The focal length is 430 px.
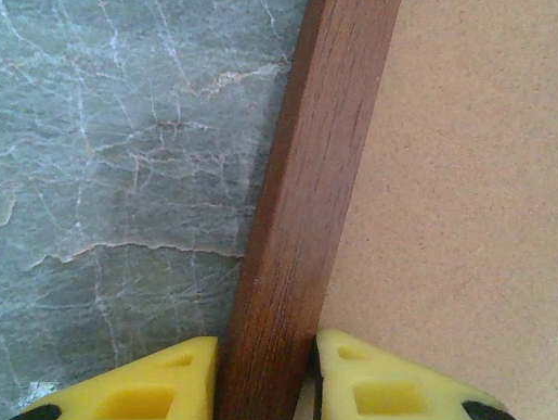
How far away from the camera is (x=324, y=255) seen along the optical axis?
88 millimetres

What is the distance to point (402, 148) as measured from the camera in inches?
3.98

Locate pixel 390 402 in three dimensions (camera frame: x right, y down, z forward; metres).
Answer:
(0.019, 0.032, 0.073)

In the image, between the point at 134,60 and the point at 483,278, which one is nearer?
the point at 134,60

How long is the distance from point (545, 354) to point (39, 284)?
0.128m

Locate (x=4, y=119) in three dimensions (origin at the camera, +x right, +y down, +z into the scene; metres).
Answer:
(-0.054, -0.018, 0.082)

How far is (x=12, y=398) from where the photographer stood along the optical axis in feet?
0.291

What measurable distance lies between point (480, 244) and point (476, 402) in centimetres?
5.3

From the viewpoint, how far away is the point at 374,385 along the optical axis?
72mm

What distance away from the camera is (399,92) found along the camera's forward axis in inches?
3.91

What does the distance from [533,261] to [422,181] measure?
39mm

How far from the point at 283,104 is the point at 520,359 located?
93 mm

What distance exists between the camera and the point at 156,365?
0.076 m

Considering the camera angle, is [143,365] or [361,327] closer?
[143,365]

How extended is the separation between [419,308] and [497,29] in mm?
71

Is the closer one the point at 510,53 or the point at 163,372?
the point at 163,372

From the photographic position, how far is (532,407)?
119mm

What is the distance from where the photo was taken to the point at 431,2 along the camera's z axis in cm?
9.9

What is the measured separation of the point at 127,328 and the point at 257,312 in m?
0.031

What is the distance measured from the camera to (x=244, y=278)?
0.089m

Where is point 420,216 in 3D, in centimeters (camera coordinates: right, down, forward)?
(3.4, 0.2, 10.4)
